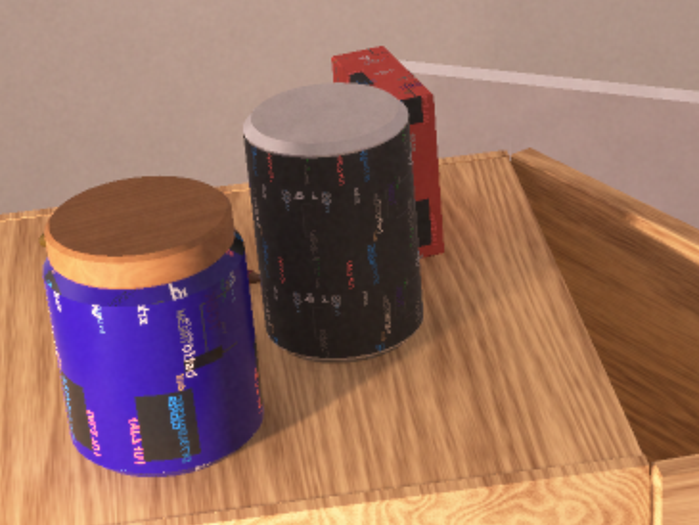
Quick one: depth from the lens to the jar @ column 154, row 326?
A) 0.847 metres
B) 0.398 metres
A) 0.847 metres
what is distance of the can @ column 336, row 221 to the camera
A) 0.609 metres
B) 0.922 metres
B) 0.922 metres
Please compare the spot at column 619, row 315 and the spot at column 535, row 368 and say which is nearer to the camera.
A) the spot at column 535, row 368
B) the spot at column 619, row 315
A) the spot at column 535, row 368
